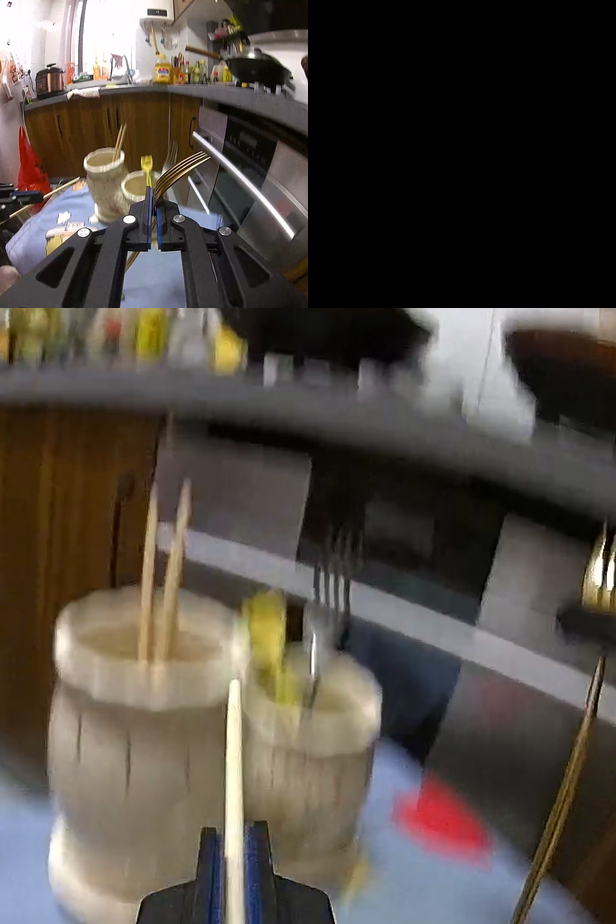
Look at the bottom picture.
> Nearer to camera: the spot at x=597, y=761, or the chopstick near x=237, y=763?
chopstick near x=237, y=763
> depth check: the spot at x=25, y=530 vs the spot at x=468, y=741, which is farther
spot at x=25, y=530
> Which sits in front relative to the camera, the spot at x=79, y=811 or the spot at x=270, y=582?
spot at x=79, y=811
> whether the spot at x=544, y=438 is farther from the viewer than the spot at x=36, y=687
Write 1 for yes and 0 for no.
0
